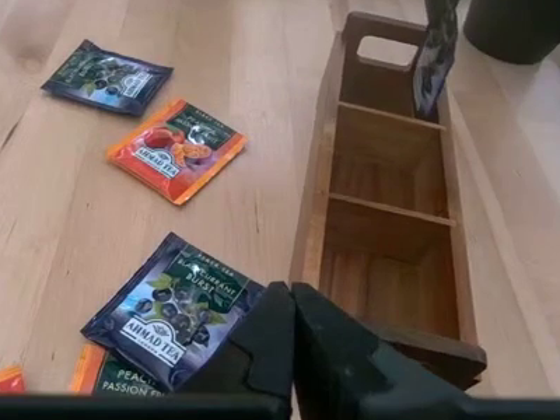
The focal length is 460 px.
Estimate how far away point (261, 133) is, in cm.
32.9
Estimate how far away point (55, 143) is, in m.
0.301
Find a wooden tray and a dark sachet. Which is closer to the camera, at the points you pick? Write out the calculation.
Wooden tray: at (380, 247), depth ≈ 26.1 cm
Dark sachet: at (165, 322), depth ≈ 23.0 cm
Compare the depths: 23.0 < 26.1
Closer to the camera: dark sachet
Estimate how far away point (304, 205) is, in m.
0.271
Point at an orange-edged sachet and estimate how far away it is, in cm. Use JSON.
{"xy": [181, 147], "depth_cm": 30.5}
